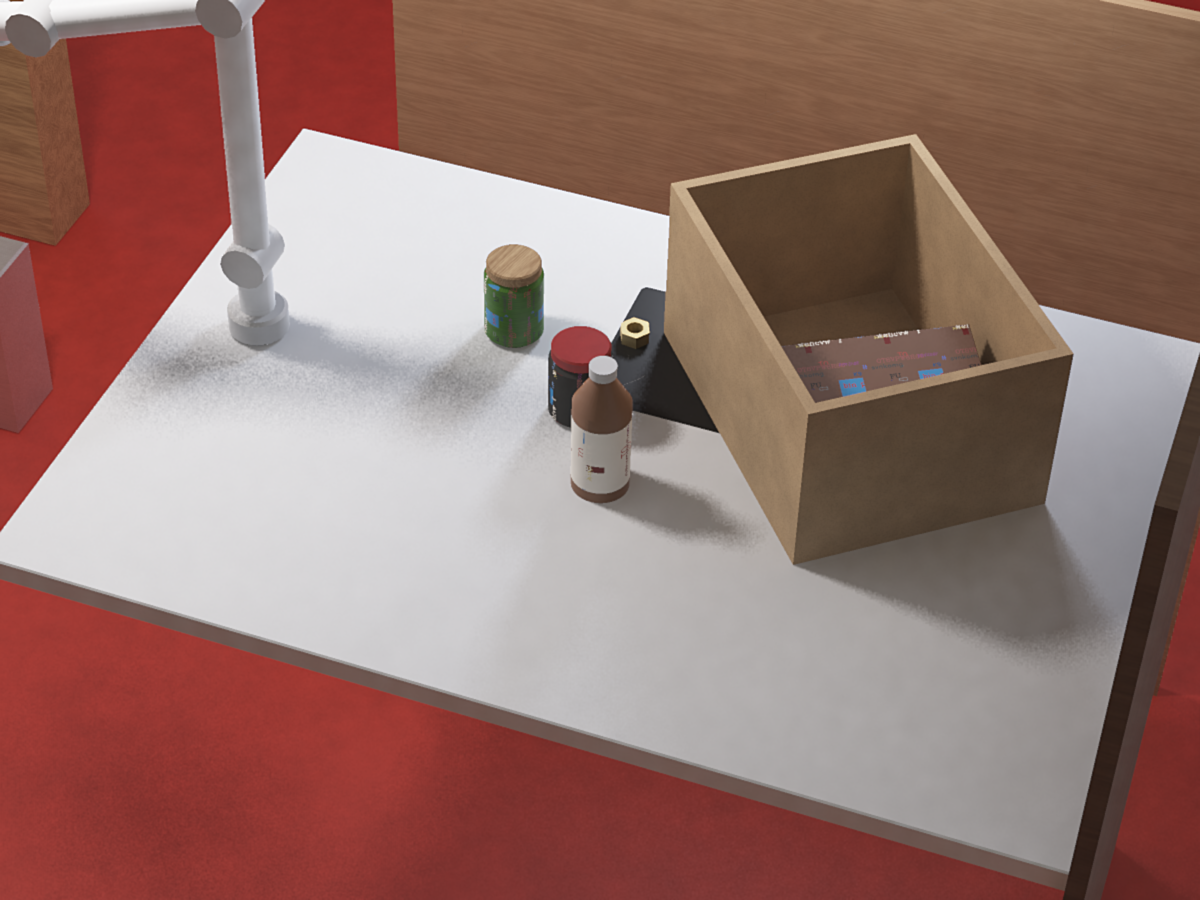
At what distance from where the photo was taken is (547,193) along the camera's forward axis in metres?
3.27

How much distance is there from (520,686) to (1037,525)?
0.61m

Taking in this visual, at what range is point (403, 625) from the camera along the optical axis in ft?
8.96

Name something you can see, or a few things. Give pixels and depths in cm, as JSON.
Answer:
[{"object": "bottle", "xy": [601, 435], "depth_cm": 279.7}]

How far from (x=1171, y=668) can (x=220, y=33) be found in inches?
75.84

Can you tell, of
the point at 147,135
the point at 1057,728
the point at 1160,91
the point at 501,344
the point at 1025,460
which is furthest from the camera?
the point at 147,135

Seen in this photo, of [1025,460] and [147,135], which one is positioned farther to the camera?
[147,135]

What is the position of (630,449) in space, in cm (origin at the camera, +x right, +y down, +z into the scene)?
(3.3, -0.1, 284.7)

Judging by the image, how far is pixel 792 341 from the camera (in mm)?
3065

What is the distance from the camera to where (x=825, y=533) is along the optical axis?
2788 mm

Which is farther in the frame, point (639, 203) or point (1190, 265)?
point (639, 203)

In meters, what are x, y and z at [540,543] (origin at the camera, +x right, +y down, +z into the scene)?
(-0.064, 0.101, 2.821)

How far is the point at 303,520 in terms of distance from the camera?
111.80 inches

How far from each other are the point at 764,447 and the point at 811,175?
1.161 feet

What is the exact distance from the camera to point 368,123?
4944 millimetres

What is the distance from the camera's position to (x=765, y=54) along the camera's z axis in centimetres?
341.7

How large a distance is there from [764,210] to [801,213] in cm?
4.9

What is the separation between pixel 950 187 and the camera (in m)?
2.93
